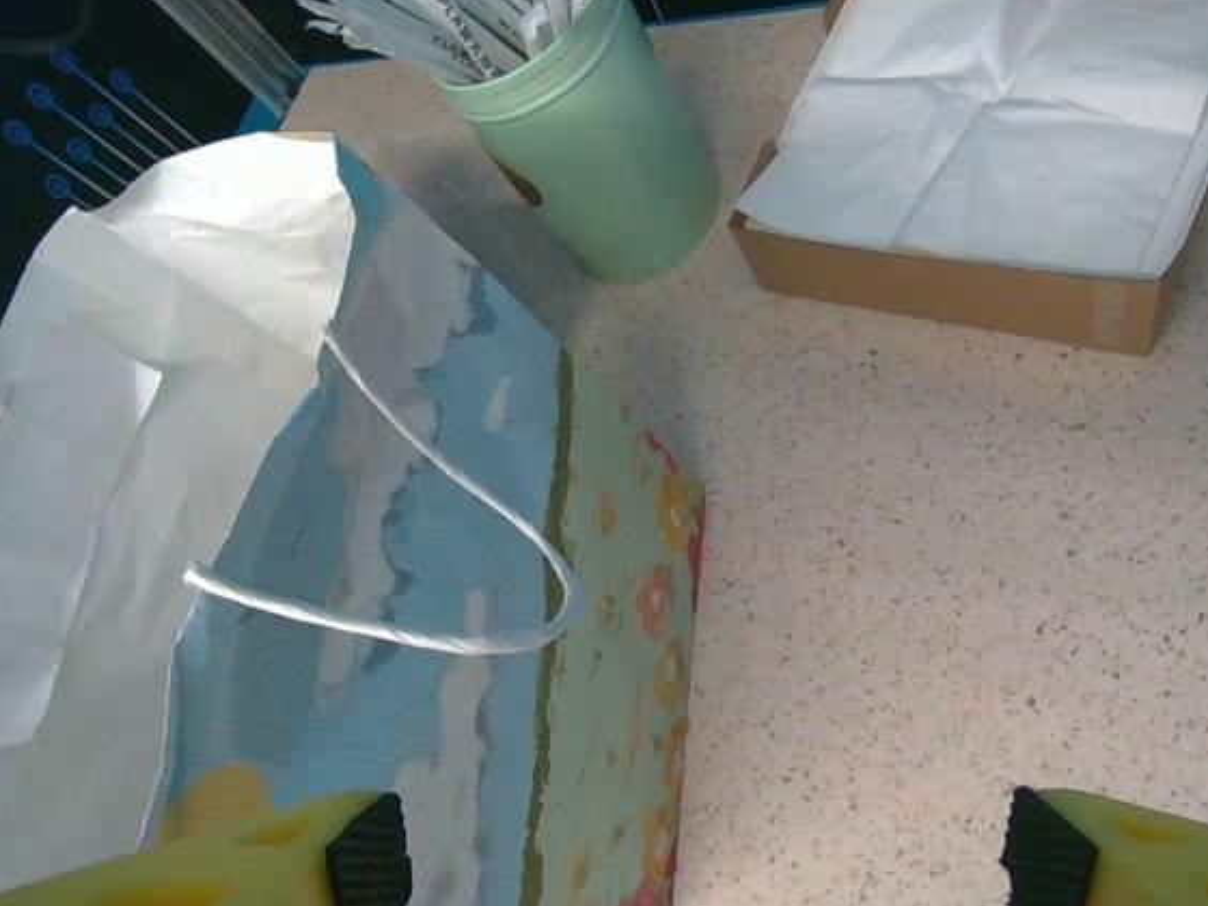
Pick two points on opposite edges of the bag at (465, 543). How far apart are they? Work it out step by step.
Actual size ≈ 24.4 cm
Opposite edges: (98, 529), (697, 553)
Apparent size = sqrt((697 - 98)^2 + (553 - 529)^2) = 599 px
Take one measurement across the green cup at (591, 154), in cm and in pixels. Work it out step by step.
Actual size ≈ 10.0 cm
Opposite edges: (523, 195), (679, 103)
Apparent size = sqrt((679 - 523)^2 + (195 - 103)^2) = 181 px
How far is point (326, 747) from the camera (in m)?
0.210
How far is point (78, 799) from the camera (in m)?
0.258
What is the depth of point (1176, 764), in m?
0.324
